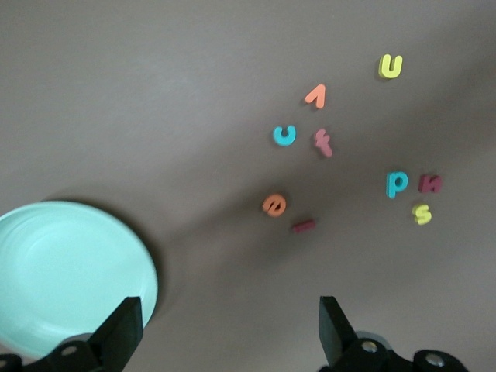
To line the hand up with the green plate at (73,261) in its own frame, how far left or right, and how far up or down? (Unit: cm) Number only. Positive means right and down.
[-19.5, 3.7]

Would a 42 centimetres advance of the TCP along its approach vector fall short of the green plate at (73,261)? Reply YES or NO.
NO.

